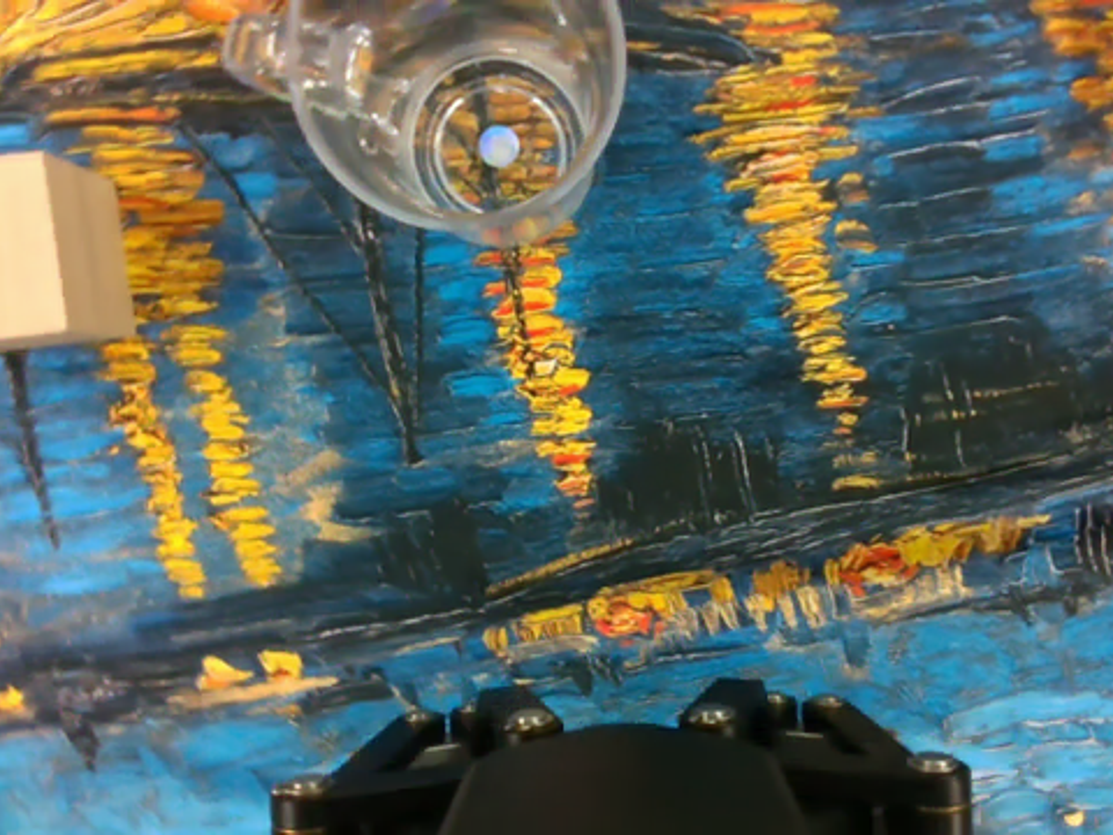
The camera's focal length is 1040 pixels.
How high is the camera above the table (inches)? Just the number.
16
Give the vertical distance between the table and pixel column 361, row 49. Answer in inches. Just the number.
3
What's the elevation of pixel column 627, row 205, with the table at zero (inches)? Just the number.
0
